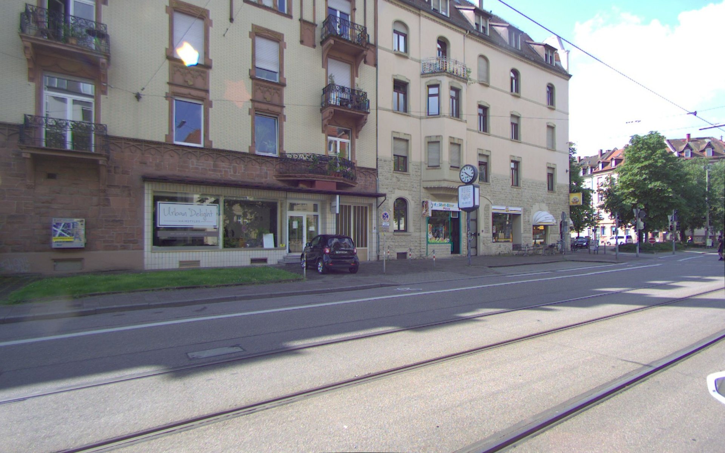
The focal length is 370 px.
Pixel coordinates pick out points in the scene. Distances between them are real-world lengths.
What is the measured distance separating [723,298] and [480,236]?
17.9m

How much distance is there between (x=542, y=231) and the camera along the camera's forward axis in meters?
31.4

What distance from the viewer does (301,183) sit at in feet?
60.5

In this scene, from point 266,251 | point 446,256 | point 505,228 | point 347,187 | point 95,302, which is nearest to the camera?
point 95,302

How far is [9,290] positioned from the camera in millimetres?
9541

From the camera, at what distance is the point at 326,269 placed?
15463 millimetres

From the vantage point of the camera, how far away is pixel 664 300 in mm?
8603

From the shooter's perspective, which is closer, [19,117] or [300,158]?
[19,117]

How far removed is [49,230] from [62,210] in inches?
32.4

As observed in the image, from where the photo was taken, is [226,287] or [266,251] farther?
[266,251]

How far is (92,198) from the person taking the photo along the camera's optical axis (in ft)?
45.9

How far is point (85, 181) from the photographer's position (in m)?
13.9

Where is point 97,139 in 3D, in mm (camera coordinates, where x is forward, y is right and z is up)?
(14044, -10116, 3248)

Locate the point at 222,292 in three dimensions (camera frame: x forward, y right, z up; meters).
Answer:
(9.98, -3.84, -1.63)

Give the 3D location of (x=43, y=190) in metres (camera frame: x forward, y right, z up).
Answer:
(13.25, -11.47, 1.32)

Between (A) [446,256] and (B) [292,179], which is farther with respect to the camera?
(A) [446,256]

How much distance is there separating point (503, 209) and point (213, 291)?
23.3 m

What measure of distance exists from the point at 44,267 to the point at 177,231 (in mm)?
4417

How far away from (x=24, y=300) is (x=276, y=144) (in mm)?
11765

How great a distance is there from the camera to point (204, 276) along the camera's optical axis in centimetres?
1146

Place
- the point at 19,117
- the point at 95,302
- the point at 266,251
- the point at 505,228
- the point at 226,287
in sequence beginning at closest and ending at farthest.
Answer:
the point at 95,302 < the point at 226,287 < the point at 19,117 < the point at 266,251 < the point at 505,228

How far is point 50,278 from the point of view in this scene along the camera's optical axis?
10.6 m

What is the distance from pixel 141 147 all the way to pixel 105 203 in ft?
8.22
